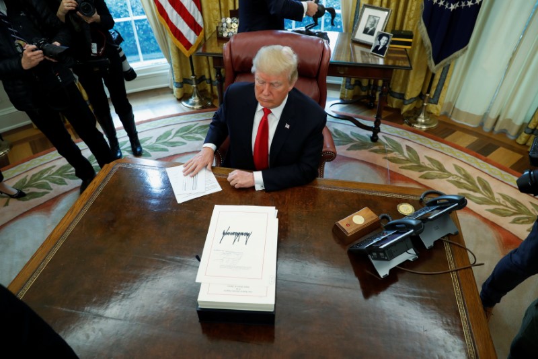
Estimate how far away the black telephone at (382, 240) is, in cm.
115.1
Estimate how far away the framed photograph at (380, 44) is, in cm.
264.5
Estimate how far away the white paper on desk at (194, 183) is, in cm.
151.0
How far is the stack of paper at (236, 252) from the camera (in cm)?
111.8
